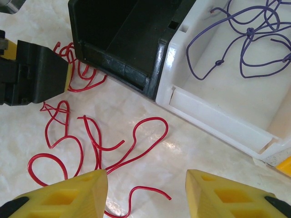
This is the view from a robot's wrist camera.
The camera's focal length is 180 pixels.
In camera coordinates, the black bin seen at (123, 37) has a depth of 249 millimetres.
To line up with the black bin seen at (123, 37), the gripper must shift left.
